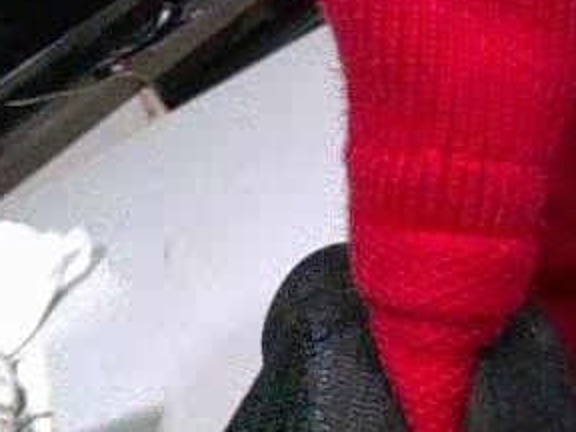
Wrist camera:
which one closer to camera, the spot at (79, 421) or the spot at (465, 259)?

Looks like the spot at (465, 259).

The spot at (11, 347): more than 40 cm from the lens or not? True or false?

True

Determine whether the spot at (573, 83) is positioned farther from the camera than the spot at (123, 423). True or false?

False

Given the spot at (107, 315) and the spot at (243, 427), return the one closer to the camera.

Closer: the spot at (243, 427)

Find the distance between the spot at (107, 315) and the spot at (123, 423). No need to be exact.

My estimate is 12 cm.

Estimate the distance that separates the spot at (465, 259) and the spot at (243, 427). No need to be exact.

The distance is about 2 cm.

